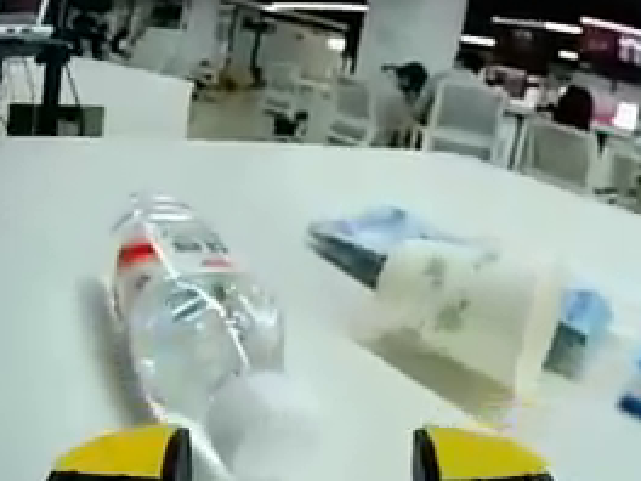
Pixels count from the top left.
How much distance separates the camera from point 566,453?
Point 566,453 has a depth from the camera of 203 mm.

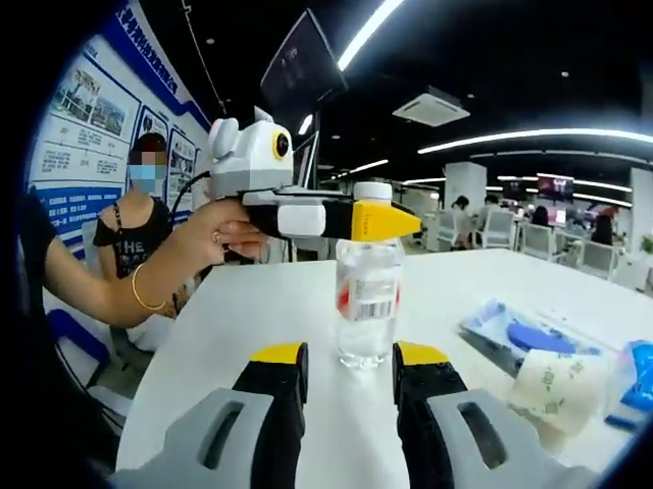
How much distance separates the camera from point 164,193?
Point 164,193 has a depth from the camera of 1790 mm.

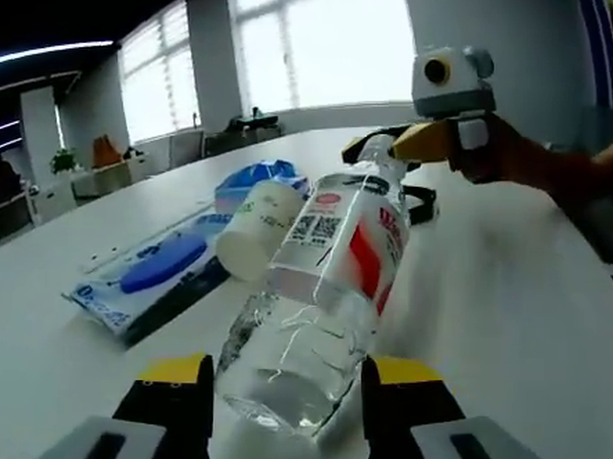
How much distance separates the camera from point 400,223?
Point 400,223 has a depth from the camera of 144 mm.

